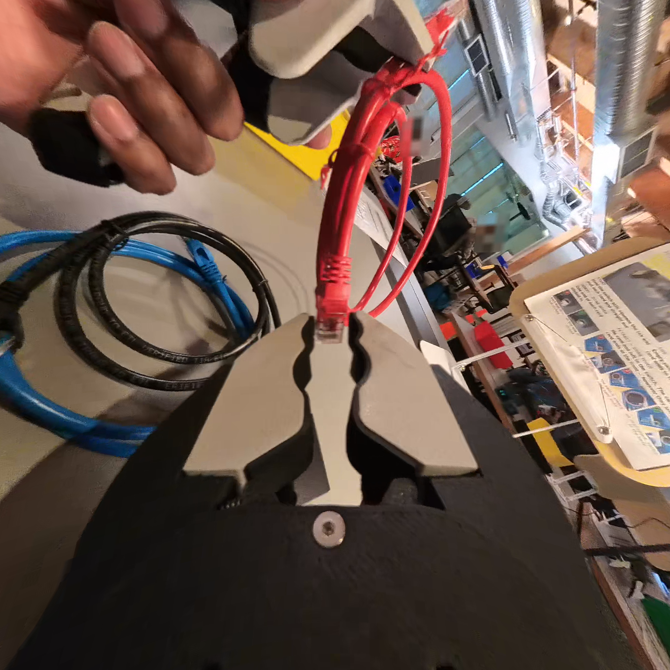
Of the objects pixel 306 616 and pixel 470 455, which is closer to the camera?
pixel 306 616

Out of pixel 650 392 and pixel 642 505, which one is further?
pixel 642 505

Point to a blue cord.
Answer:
(47, 409)

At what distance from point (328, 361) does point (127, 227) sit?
185 millimetres

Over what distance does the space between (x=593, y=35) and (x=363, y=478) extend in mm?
6323

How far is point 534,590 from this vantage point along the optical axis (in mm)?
43

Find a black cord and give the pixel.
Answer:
(173, 348)

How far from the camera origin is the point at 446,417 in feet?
0.249

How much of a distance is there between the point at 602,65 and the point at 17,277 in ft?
14.303

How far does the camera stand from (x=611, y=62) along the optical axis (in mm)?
2484

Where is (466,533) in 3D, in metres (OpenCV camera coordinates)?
(0.023, 0.035, 0.049)

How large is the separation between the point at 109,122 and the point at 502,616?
0.567 ft

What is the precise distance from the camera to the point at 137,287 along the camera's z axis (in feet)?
0.567

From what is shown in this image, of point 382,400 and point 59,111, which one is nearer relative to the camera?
point 382,400

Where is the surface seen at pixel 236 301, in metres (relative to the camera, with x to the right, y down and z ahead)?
(-0.074, -0.025, 0.211)

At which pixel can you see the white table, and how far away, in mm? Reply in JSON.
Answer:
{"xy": [225, 203], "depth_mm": 282}

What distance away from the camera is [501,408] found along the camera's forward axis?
1.469 metres

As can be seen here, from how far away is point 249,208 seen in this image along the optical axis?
12.14 inches

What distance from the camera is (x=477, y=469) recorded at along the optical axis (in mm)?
63

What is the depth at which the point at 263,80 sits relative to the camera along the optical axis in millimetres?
137
